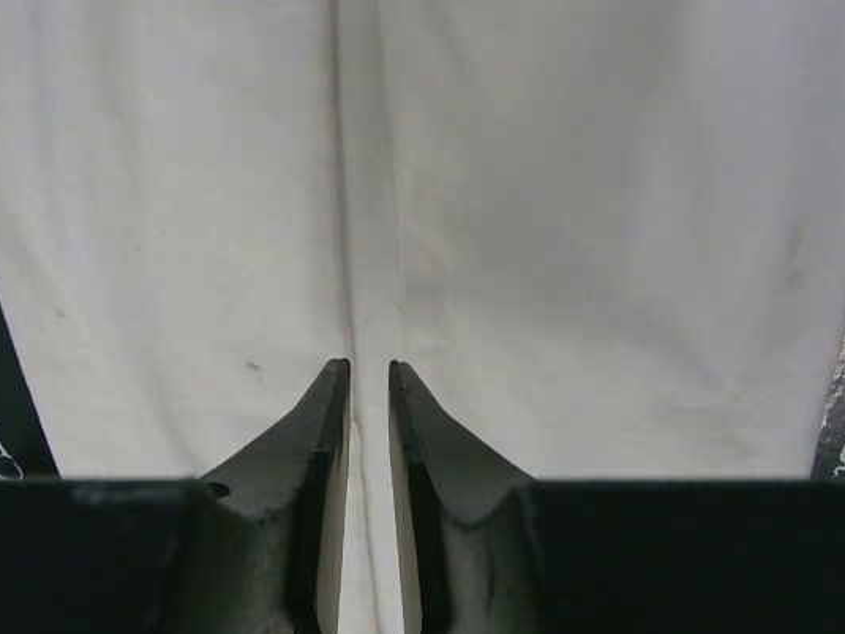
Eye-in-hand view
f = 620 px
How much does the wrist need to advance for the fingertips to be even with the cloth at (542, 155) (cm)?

4.3 cm from the fingertips.

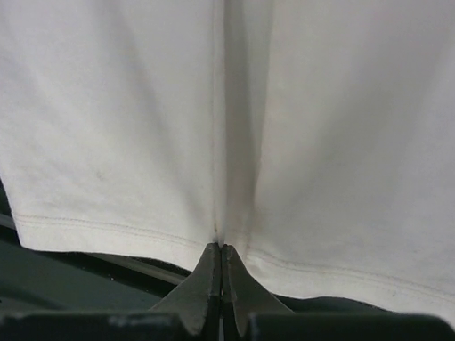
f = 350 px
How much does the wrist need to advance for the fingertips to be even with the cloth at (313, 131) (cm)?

2.2 cm from the fingertips.

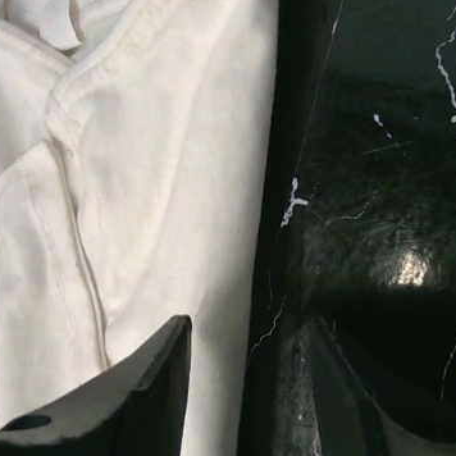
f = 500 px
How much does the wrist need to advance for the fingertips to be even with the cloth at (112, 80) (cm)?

9.1 cm from the fingertips.

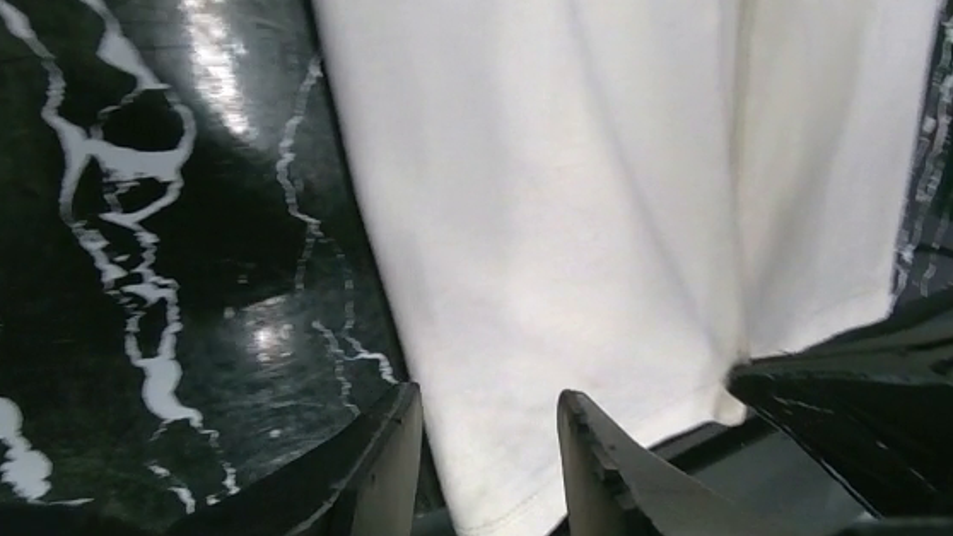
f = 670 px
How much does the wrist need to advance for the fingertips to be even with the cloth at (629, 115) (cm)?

9.7 cm from the fingertips.

